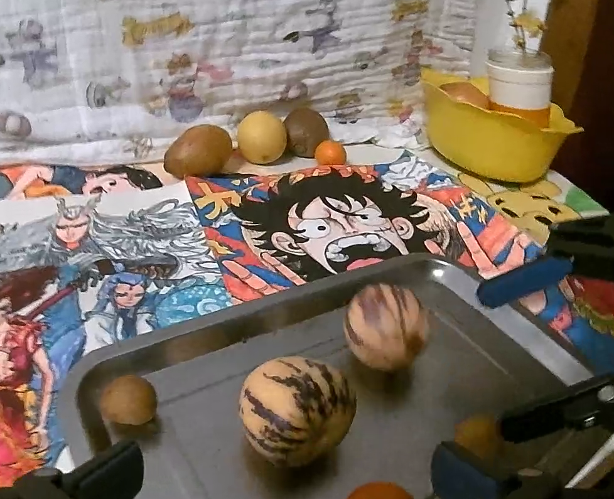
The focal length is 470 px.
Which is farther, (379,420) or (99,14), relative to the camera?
(99,14)

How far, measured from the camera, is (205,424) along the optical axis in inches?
8.89

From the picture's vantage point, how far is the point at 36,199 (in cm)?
38.4

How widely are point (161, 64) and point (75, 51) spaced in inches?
3.60

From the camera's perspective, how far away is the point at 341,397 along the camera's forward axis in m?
0.200

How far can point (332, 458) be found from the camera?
8.52 inches

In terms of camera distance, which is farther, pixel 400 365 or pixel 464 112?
pixel 464 112

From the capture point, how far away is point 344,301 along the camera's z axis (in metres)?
0.320

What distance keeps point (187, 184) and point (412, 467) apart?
322mm

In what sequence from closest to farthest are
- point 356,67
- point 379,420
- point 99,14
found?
1. point 379,420
2. point 99,14
3. point 356,67

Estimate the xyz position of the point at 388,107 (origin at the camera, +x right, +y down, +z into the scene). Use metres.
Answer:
(0.112, -0.198, 0.612)

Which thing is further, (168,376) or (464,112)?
(464,112)

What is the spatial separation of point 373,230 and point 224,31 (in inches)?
10.41

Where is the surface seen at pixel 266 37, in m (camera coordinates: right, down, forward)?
(-0.041, -0.236, 0.475)

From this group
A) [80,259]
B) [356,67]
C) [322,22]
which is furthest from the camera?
[356,67]

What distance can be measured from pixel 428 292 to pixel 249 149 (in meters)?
0.254

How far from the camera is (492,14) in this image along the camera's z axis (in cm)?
55.1

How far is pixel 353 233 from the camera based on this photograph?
401 millimetres

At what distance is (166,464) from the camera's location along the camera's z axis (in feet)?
0.662

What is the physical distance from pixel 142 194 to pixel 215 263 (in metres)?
0.134

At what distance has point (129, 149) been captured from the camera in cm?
45.3

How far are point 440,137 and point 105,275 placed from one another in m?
0.430

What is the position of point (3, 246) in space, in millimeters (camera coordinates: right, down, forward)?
(-249, -13, 326)
